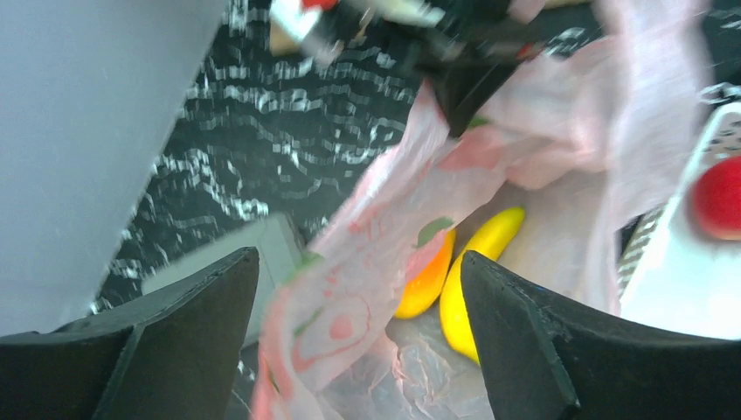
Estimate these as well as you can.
(1) Dragging the bag located at [585, 142] to the left in the image: away from the centre or toward the centre?
Options: toward the centre | away from the centre
Solution: toward the centre
(2) If this photo were flipped top-to-bottom, on which side of centre would the bag located at [585, 142] be: left or right?
Options: right | left
Solution: right
